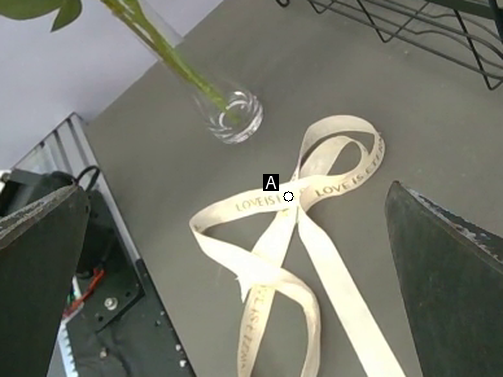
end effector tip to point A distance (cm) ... 36.9
